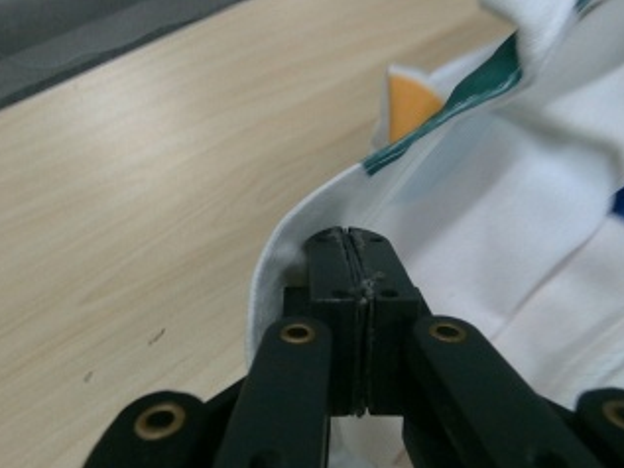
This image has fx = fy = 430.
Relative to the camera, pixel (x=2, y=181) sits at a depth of 252 mm.
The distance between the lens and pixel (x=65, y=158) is 258 mm.
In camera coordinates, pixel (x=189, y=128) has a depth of 263 mm.
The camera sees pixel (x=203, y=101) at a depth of 274 mm.
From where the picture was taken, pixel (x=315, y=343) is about 70 mm away.
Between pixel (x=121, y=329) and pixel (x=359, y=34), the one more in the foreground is pixel (x=121, y=329).
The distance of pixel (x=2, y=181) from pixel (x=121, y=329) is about 131 mm.
